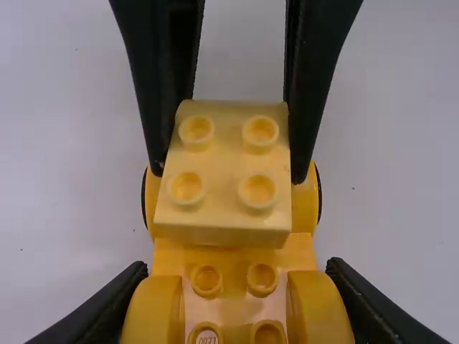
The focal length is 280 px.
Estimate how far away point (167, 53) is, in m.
0.067
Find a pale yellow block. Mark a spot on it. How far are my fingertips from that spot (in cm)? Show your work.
Where the fingertips would meet: pixel (237, 276), depth ≈ 9.5 cm
Pale yellow block: pixel (217, 220), depth ≈ 6.8 cm
Ahead = object depth - fingertip depth = 6.8 - 9.5 = -2.7 cm
Right of the fingertips ≈ -0.5 cm
Down from the fingertips ≈ -2.3 cm
Distance = sqrt(ahead^2 + right^2 + down^2) = sqrt((-2.7)^2 + (-0.5)^2 + (-2.3)^2) = 3.6 cm
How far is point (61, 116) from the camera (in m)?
0.149
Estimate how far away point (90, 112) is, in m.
0.150
